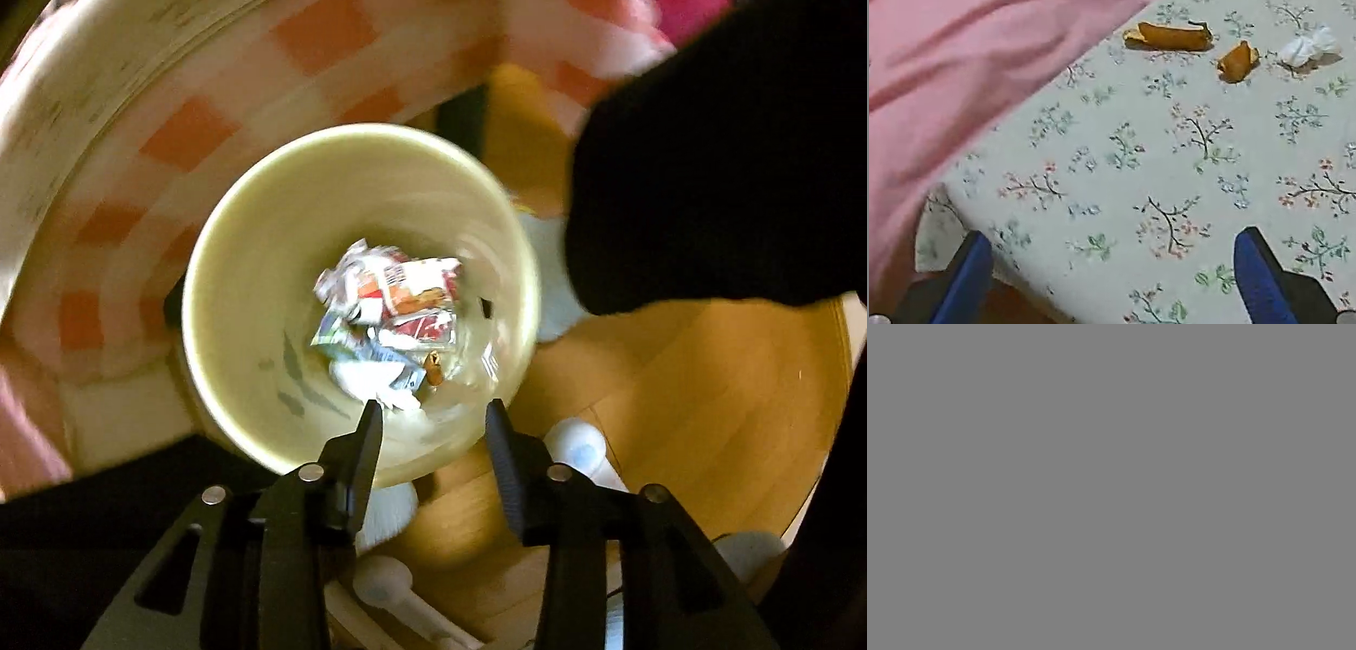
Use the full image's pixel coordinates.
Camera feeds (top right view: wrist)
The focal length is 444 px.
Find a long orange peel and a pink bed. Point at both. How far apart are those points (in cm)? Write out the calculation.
Long orange peel: pixel (1169, 36), depth: about 44.2 cm
Pink bed: pixel (934, 49), depth: about 46.0 cm
Gap in the image plane: about 25.6 cm
Depth gap = 46.0 - 44.2 = 1.8 cm
Distance = sqrt(gap in the image plane^2 + depth gap^2) = sqrt(25.6^2 + 1.8^2) = 25.7 cm
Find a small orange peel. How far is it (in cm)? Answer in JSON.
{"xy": [1237, 61], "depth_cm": 38.4}
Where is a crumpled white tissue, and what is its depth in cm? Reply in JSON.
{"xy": [1308, 49], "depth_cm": 36.7}
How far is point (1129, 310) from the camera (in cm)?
25.0
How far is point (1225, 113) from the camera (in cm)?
36.1
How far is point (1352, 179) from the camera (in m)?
0.278
